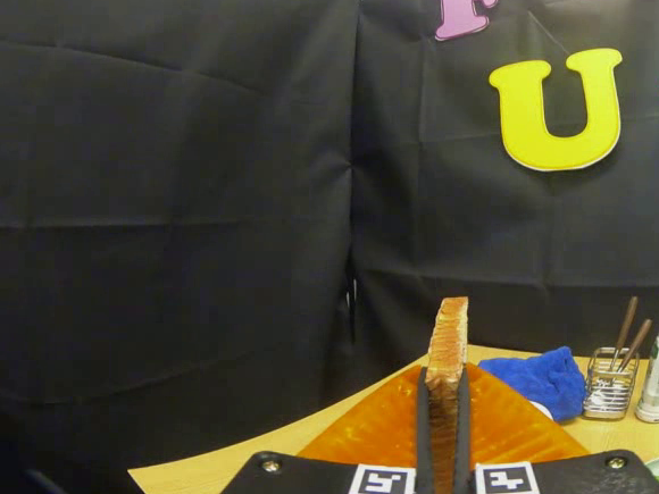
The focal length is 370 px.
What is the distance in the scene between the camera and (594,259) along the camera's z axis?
608mm

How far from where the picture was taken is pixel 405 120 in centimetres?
99.0

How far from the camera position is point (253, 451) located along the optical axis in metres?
0.452

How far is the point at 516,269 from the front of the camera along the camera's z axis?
755 mm

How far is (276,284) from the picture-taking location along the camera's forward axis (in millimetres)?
972

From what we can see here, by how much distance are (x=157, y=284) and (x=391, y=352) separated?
2.291 feet

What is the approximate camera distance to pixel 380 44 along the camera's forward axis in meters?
1.067

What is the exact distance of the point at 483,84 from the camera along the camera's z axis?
0.804 metres

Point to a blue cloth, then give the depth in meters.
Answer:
(544, 376), 0.473 meters

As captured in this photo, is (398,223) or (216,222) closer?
(216,222)

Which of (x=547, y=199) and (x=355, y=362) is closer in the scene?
(x=547, y=199)

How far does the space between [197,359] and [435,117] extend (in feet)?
3.048

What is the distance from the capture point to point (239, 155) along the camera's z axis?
88.4 cm

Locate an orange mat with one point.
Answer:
(505, 427)

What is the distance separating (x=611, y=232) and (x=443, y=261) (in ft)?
1.409

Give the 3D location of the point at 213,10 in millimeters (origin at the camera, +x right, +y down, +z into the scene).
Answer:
(-374, -671, 758)

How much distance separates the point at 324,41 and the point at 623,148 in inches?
37.62

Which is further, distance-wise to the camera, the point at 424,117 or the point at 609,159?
the point at 424,117

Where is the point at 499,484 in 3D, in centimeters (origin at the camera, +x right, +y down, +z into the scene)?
(3.0, 6.1, 5.9)
